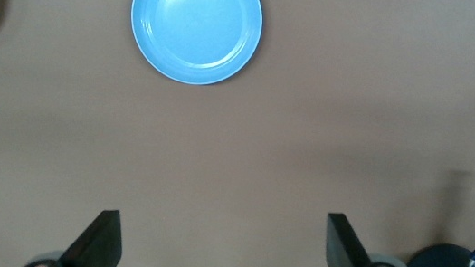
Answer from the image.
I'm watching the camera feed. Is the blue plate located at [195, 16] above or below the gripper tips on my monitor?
Above
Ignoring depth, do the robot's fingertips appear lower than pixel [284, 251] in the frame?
No
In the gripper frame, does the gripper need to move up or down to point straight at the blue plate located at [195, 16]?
Up
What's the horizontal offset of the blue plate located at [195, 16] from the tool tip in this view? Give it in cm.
Left 7.1 cm
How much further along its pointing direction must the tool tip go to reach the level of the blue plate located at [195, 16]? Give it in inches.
About 15.9 in
